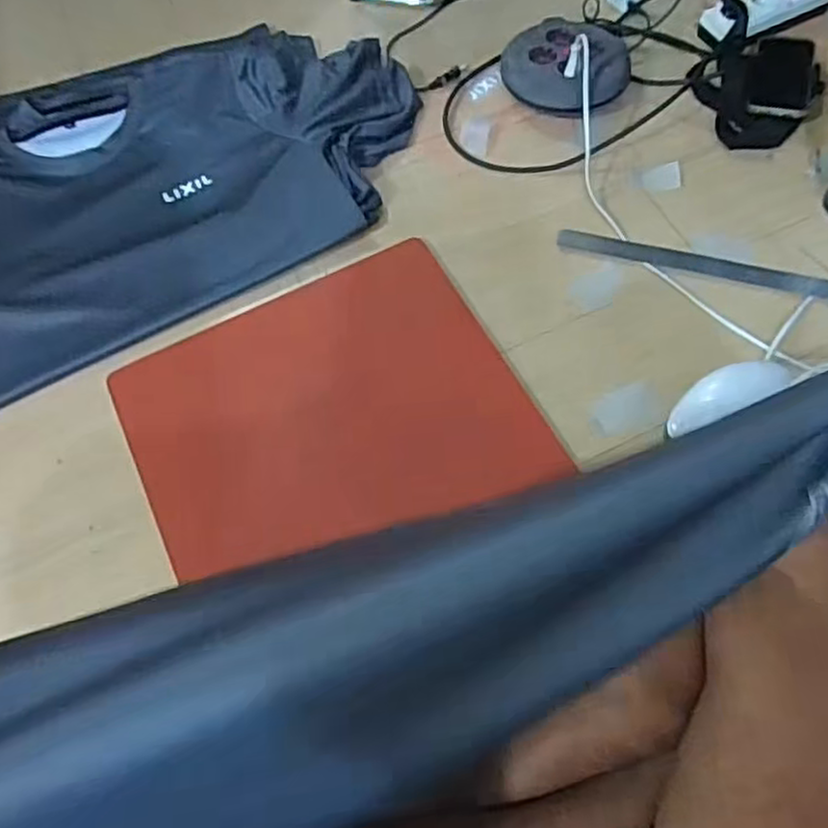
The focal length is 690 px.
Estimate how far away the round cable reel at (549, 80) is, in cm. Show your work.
Opposite edges: (499, 66), (630, 66)
Physical size ≈ 17.1 cm
Size in the image = 630 - 499 = 131 px
Distance = focal length · physical size / size in the image = 690 · 17.1 / 131 = 90.1 cm
